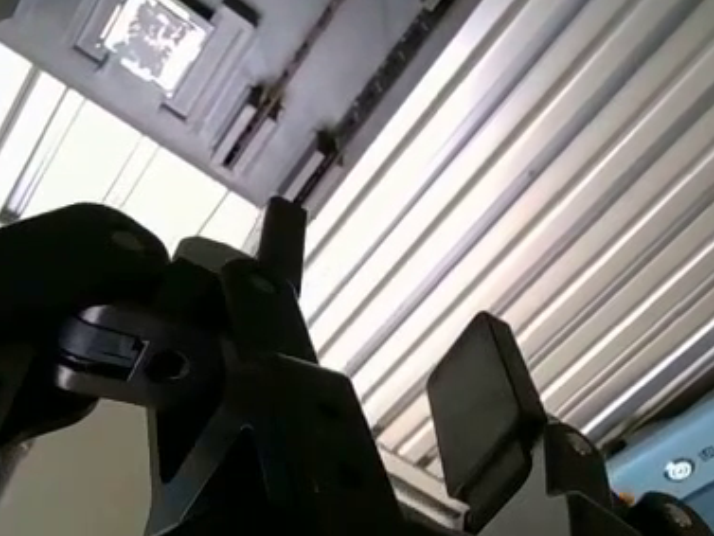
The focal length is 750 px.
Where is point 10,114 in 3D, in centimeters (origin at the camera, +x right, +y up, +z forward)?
(-16.4, 7.2, 35.5)

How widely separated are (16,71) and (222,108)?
0.096m

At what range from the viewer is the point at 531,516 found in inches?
3.99

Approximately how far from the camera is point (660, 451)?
0.410 metres

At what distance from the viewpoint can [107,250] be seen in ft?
0.332

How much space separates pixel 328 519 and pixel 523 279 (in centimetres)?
34.3

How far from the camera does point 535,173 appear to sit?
0.373 m

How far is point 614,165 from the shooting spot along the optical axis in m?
0.371

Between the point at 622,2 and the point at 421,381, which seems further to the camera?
the point at 421,381

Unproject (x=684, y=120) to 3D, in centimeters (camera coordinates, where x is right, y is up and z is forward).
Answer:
(15.5, 6.9, 36.1)

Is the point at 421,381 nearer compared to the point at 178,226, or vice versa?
the point at 178,226

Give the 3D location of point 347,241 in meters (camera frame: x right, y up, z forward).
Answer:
(-0.005, 0.013, 0.389)

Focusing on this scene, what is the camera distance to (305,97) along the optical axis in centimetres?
34.7

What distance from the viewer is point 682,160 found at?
14.58 inches

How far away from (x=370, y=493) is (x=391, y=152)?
0.984ft

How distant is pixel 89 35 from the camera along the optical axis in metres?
0.323

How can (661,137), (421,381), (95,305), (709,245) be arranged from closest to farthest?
1. (95,305)
2. (661,137)
3. (709,245)
4. (421,381)

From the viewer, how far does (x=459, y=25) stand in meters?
0.335

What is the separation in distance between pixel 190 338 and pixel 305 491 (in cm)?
3.9

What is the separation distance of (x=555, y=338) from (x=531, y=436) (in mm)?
311

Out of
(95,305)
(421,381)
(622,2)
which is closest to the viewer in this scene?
(95,305)

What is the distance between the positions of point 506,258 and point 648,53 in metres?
0.116

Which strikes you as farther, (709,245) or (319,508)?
(709,245)
